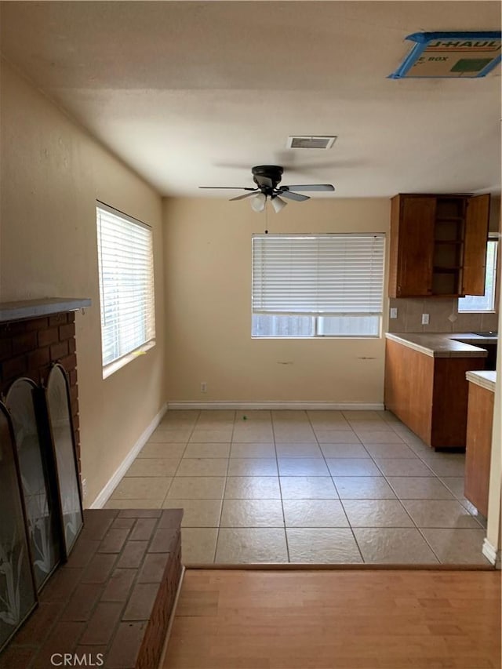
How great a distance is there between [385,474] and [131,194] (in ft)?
10.3

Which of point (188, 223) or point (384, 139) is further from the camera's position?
point (188, 223)

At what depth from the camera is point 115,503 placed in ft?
9.57

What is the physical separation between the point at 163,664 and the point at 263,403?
3.46 meters

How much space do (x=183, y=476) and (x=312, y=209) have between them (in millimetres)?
3212

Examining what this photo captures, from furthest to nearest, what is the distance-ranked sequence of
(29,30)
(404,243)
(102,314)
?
1. (404,243)
2. (102,314)
3. (29,30)

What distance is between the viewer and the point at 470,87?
77.6 inches

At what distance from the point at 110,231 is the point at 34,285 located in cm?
127

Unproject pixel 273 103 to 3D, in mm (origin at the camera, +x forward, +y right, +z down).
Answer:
(2143, 115, -1195)

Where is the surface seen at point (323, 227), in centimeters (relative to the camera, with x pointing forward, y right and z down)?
(480, 84, -123)

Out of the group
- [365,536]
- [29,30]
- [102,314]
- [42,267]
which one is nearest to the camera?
[29,30]

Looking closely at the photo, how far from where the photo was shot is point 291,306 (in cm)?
496

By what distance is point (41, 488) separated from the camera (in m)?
1.70

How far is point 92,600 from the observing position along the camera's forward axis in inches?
60.5

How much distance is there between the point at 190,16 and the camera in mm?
1435

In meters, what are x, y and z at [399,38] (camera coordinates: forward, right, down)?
(1.54, 0.55, -1.10)

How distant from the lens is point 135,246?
148 inches

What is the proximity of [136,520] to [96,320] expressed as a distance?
1.31 m

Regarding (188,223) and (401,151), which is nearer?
(401,151)

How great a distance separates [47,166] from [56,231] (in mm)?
317

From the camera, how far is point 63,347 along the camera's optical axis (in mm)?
2098

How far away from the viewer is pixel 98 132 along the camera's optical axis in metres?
2.58

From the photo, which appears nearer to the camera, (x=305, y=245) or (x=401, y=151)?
(x=401, y=151)
